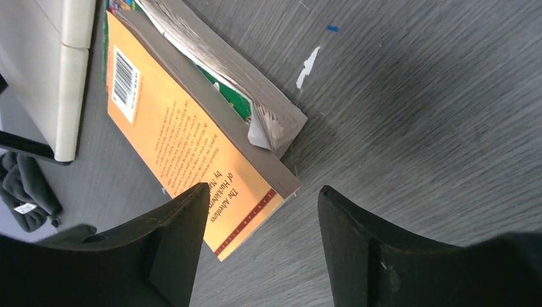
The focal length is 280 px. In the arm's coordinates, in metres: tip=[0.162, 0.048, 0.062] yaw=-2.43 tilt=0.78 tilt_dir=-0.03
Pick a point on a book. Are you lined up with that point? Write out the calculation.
Book: pixel (174, 116)
Where the gripper would land if lowered vertically: (275, 181)
Error right in the picture ≈ -0.081 m
Error up in the picture ≈ 0.027 m
Picture right, in the arm's axes = (cos(yaw), sin(yaw)) = (cos(-2.43), sin(-2.43)) = (-0.757, -0.653)
Picture up, in the arm's axes = (-sin(yaw), cos(yaw)) = (0.653, -0.757)
Move = error right × picture right + error up × picture up = -0.081 × (-0.757, -0.653) + 0.027 × (0.653, -0.757) = (0.079, 0.032) m
Goal = tip + move = (0.162, 0.048) + (0.079, 0.032) = (0.241, 0.080) m
Length of the move = √(0.079² + 0.032²) = 0.085 m
Lined up (within 0.02 m)? 0.085 ≥ 0.02, so no
